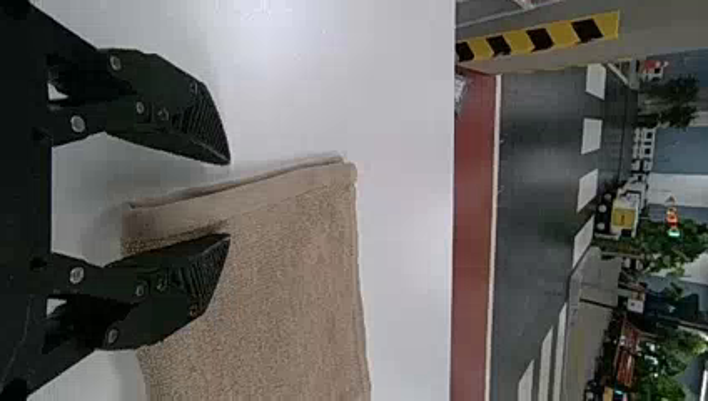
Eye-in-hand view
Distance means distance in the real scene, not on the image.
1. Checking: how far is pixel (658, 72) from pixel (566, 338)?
10.07 m.
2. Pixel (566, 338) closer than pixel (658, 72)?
Yep.
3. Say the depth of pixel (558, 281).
5.07 m.
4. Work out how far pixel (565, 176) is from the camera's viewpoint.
4.81 m.
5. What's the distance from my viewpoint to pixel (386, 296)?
0.37 m.
